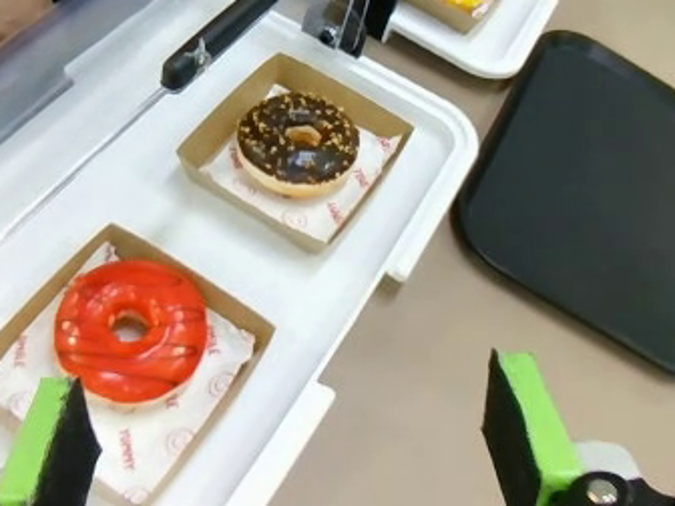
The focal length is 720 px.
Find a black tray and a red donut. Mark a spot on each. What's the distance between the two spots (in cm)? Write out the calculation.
Black tray: at (601, 193), depth ≈ 58.7 cm
Red donut: at (147, 294), depth ≈ 43.2 cm
Gap across the image ≈ 37.1 cm
Depth gap = 58.7 − 43.2 = 15.5 cm
Distance = √(gap across the image² + depth gap²) = √(37.1² + 15.5²) = 40.2 cm
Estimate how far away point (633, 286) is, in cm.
53.2
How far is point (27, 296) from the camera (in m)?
0.454
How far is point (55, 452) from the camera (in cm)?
11.2
